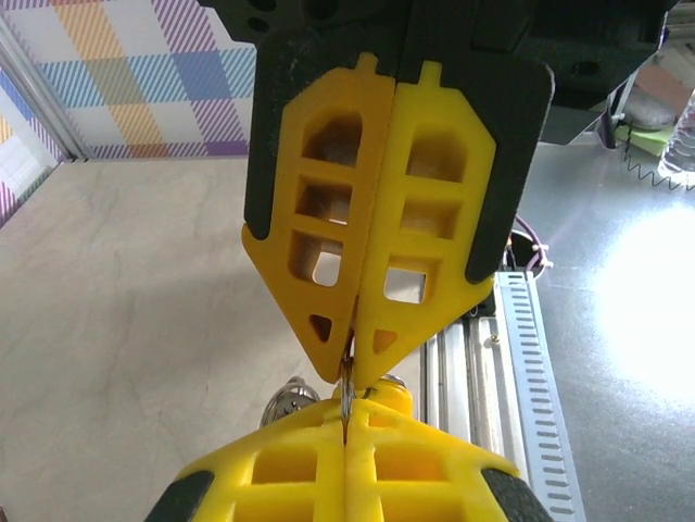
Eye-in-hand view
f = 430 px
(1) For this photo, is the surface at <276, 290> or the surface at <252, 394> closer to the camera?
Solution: surface at <276, 290>
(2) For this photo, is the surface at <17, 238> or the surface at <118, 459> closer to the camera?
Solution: surface at <118, 459>
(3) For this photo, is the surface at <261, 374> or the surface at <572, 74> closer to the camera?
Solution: surface at <572, 74>
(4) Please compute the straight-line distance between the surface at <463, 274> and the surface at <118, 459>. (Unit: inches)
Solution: 18.8
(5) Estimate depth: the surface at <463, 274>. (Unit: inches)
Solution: 3.2
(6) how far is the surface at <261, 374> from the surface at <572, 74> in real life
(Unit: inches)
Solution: 17.5
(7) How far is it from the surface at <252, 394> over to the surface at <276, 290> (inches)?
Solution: 16.3
